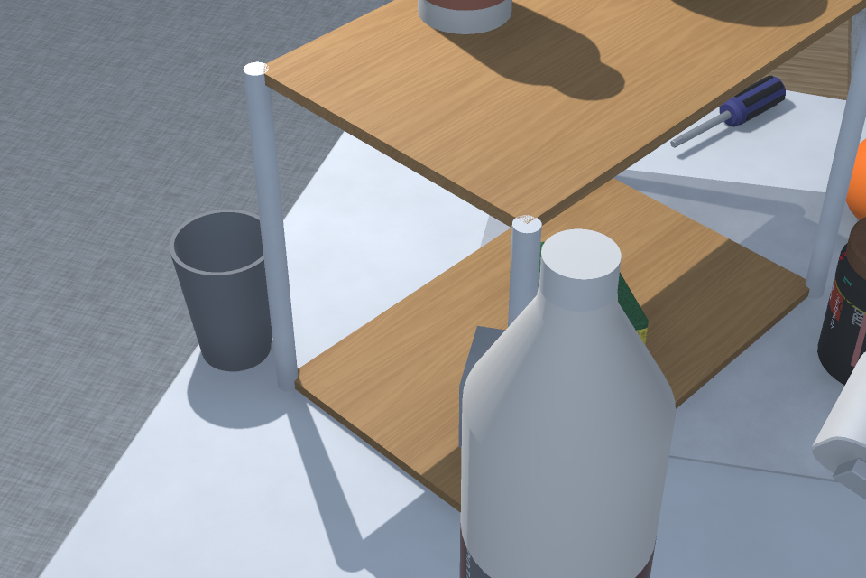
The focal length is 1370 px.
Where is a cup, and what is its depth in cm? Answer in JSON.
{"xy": [225, 296], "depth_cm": 86.2}
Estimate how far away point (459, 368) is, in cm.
90.4
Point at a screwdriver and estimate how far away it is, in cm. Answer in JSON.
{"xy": [741, 107], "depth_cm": 111.6}
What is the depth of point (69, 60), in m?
2.987
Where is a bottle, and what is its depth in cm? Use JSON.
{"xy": [566, 431], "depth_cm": 53.1}
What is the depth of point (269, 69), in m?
0.746
